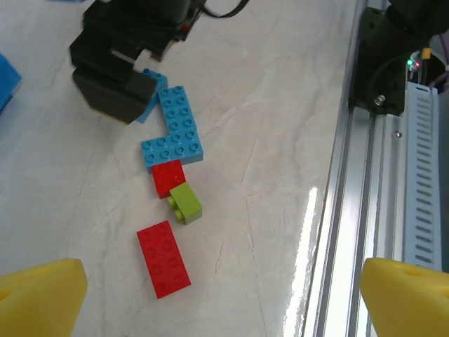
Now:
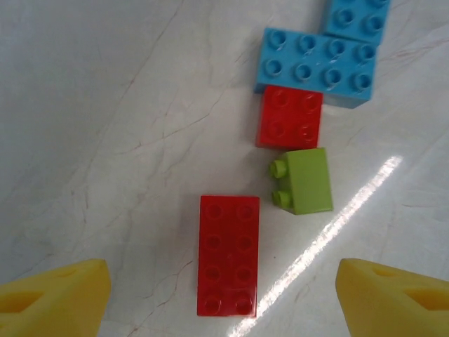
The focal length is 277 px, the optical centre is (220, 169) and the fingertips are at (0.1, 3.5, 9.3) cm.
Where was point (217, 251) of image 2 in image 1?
[155, 256]
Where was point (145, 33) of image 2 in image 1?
[79, 168]
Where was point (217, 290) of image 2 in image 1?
[163, 278]
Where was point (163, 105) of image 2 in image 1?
[101, 198]
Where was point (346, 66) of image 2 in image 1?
[184, 143]
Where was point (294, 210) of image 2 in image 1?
[183, 216]
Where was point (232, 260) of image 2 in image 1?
[165, 258]
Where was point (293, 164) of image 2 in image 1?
[174, 195]
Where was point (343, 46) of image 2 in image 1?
[179, 135]
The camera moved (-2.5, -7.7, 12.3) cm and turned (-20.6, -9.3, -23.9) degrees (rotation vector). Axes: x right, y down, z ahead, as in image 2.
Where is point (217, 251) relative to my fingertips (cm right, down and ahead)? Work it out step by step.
Same point in image 1: (155, 256)
Lens distortion: small
Corrected for the turn = (155, 256) rotated by (20.6, 9.3, 23.9) degrees = (194, 133)
Shift in y = 133 − 251 = -118 px
Pixels from centre = 133 − 169 = -36 px
Depth = (focal length × move down − pixels from centre × move ahead) ÷ shift = (277 × (-7.7) − (-36) × 12.3) ÷ (-118) = (-2132.9 − (-442.8)) ÷ (-118) = -1690.1 ÷ (-118) = 14.3 cm
Right of the camera = (x − centre x) × depth ÷ focal length = (217 − 220) × 14.3 ÷ 277 = -0.2 cm
Down from the camera = (y − centre y) × depth ÷ focal length = (251 − 169) × 14.3 ÷ 277 = 4.2 cm
From the fingertips = (right, down, depth) − fingertips = (-0.2, 4.2, 14.3) − (0.1, 3.5, 9.3) = (-0.3, 0.7, 5.0) cm
If I closed now, would that point be between the fingertips? no
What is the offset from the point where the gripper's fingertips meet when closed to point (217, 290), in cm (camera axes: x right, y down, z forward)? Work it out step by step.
Same point in image 1: (163, 278)
Lens distortion: small
Corrected for the turn = (163, 278) rotated by (20.6, 9.3, 23.9) degrees = (194, 154)
Shift in y = 154 − 290 = -136 px
Pixels from centre = 154 − 169 = -15 px
Depth = (focal length × move down − pixels from centre × move ahead) ÷ shift = (277 × (-7.7) − (-15) × 12.3) ÷ (-136) = (-2132.9 − (-184.5)) ÷ (-136) = -1948.4 ÷ (-136) = 14.3 cm
Right of the camera = (x − centre x) × depth ÷ focal length = (217 − 220) × 14.3 ÷ 277 = -0.2 cm
Down from the camera = (y − centre y) × depth ÷ focal length = (290 − 169) × 14.3 ÷ 277 = 6.2 cm
From the fingertips = (right, down, depth) − fingertips = (-0.2, 6.2, 14.3) − (0.1, 3.5, 9.3) = (-0.3, 2.7, 5.0) cm
If I closed now, would that point be between the fingertips? no
